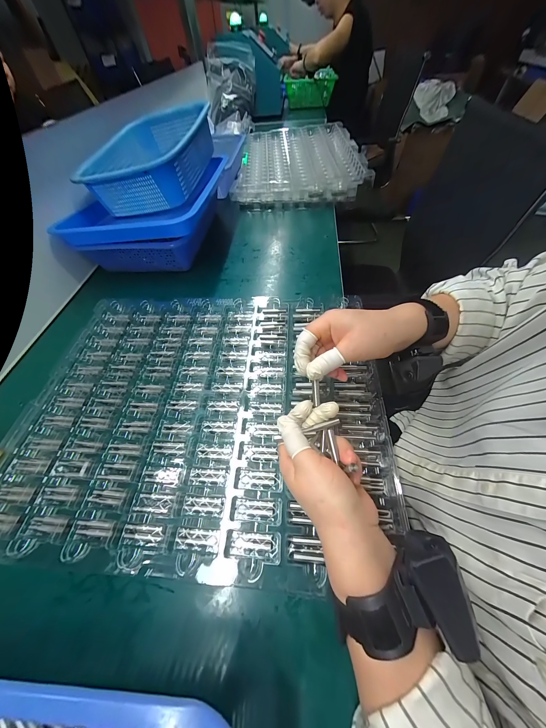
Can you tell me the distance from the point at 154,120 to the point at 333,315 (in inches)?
29.71

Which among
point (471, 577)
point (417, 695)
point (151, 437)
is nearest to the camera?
point (417, 695)

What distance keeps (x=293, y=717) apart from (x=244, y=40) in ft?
6.488

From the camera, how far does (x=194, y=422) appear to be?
320 mm

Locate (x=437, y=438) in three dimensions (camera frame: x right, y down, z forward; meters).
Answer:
(0.242, 0.110, 0.344)

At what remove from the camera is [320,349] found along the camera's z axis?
0.285 meters

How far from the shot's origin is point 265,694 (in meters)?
0.196

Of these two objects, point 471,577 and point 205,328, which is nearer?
point 471,577

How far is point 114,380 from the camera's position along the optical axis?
36.9 centimetres

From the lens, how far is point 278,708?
0.191 m

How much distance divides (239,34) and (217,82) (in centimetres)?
22.0

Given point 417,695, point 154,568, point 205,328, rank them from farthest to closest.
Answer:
1. point 205,328
2. point 154,568
3. point 417,695

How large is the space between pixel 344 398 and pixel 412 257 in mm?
1439

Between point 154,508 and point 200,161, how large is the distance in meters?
0.687

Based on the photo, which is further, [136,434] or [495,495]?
[136,434]

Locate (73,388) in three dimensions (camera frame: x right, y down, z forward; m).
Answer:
(-0.310, 0.039, 0.363)

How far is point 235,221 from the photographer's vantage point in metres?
0.685

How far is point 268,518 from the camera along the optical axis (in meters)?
0.253

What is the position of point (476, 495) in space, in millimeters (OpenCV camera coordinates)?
(208, 135, 239)

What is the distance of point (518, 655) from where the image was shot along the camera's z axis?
0.168 m

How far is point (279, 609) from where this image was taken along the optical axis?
0.220 metres

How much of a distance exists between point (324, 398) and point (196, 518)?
21.2 centimetres

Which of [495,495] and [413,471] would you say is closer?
[495,495]
